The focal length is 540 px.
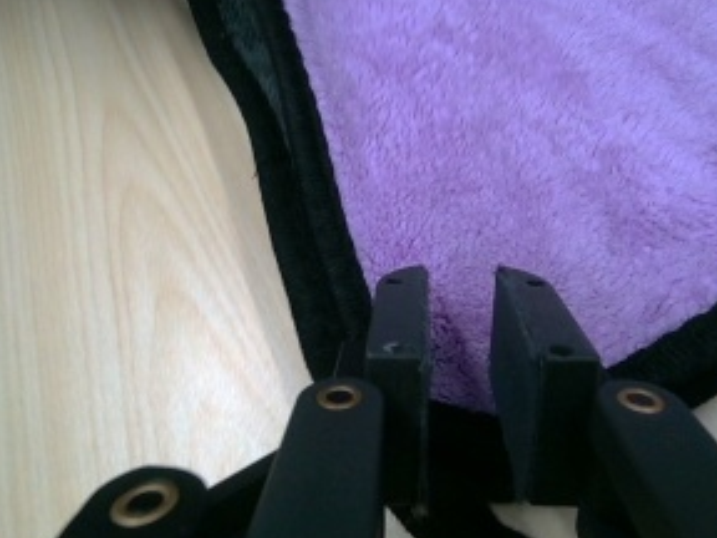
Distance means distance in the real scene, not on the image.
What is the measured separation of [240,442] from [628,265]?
0.303ft

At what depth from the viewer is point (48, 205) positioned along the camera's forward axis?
17.3 cm

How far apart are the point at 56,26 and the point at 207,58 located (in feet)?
0.239

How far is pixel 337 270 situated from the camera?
0.111m

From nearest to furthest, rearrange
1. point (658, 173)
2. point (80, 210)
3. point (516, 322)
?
point (516, 322), point (658, 173), point (80, 210)

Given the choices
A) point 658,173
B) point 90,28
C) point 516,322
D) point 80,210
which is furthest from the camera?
point 90,28

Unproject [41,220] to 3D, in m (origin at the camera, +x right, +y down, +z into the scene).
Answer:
(-0.095, -0.015, 0.170)

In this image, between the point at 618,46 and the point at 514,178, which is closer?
the point at 514,178

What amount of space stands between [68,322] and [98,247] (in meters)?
0.024

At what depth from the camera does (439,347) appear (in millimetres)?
100

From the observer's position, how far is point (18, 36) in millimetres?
225

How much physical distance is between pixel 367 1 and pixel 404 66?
4.8 cm

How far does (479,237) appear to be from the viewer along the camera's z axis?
4.54 inches

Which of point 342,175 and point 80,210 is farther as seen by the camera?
point 80,210

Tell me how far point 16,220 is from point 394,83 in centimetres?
12.1

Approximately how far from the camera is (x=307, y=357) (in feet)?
0.367

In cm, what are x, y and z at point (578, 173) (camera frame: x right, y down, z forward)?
(5.2, -2.3, 12.4)

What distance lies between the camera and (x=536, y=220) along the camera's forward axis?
116 millimetres

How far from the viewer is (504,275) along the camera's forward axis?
90 millimetres

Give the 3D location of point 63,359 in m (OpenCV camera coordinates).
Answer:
(-0.075, 0.023, 0.144)

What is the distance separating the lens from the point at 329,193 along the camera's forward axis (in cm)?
12.8

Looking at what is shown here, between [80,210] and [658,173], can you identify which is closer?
[658,173]

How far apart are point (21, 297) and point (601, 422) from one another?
154 millimetres
